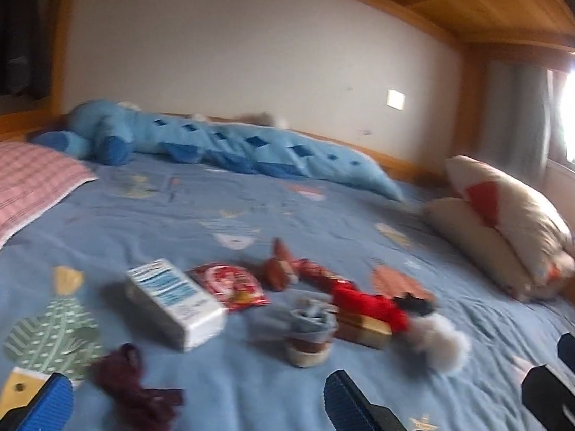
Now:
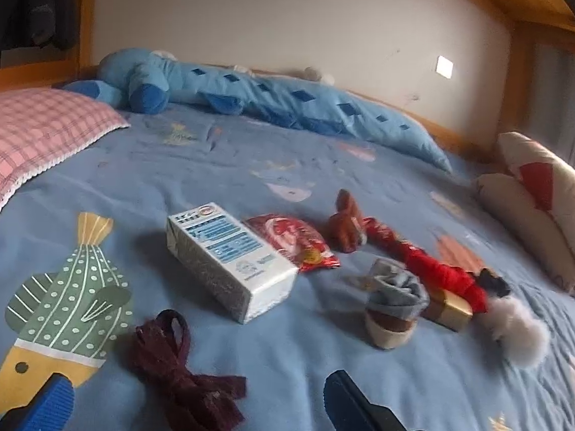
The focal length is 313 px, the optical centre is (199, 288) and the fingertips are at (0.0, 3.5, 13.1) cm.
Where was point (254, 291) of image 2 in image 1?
[190, 328]
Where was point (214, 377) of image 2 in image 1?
[161, 390]
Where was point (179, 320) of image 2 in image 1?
[135, 351]
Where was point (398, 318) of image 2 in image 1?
[309, 342]
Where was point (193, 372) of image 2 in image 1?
[145, 387]
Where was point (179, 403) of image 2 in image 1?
[134, 407]
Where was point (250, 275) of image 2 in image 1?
[187, 316]
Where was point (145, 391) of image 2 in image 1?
[111, 401]
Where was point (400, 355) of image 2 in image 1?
[317, 371]
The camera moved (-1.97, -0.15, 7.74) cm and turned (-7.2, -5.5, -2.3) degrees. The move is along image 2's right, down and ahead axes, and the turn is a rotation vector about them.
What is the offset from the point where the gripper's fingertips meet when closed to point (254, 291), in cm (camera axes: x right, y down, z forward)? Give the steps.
In image 1: (190, 328)
Lens distortion: small
Corrected for the turn = (190, 328) rotated by (7.2, 5.5, 2.3) degrees = (219, 289)
Shift in x = 219 − 254 = -35 px
Pixels from centre = 219 − 199 = 20 px
Depth = (focal length × move right − pixels from centre × move ahead) / shift = (313 × (-1.97) − 20 × 7.74) / (-35) = (-616.61 − 154.8) / (-35) = -771.41 / (-35) = 22.0 cm
Right of the camera = (x − centre x) × depth / focal length = (254 − 199) × 22.0 / 313 = 3.9 cm
Down from the camera = (y − centre y) × depth / focal length = (291 − 288) × 22.0 / 313 = 0.2 cm
From the fingertips = (right, down, depth) − fingertips = (3.9, 0.2, 22.0) − (0.0, 3.5, 13.1) = (3.9, -3.3, 8.9) cm
If I closed now, would that point be between the fingertips? no
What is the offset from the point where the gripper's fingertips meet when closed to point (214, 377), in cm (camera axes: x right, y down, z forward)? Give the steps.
In image 1: (161, 390)
Lens distortion: too large to triangulate
Estimated depth ≈ 18.7 cm
Right of the camera ≈ 0.9 cm
Down from the camera ≈ 5.5 cm
From the fingertips = (right, down, depth) − fingertips = (0.9, 5.5, 18.7) − (0.0, 3.5, 13.1) = (0.9, 2.0, 5.6) cm
If I closed now, would that point be between the fingertips? no
